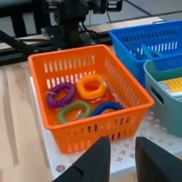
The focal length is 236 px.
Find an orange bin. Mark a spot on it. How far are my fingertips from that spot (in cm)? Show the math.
Where the fingertips would meet: pixel (123, 145), depth ≈ 10.9 cm
Orange bin: pixel (100, 128), depth ≈ 24.5 cm
Ahead = object depth - fingertip depth = 24.5 - 10.9 = 13.6 cm
Right of the fingertips ≈ -1.0 cm
Down from the fingertips ≈ 0.5 cm
Total distance = sqrt(ahead^2 + right^2 + down^2) = sqrt(13.6^2 + (-1.0)^2 + 0.5^2) = 13.6 cm
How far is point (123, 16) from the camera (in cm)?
335.8
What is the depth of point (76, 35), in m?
0.722
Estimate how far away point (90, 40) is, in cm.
74.6
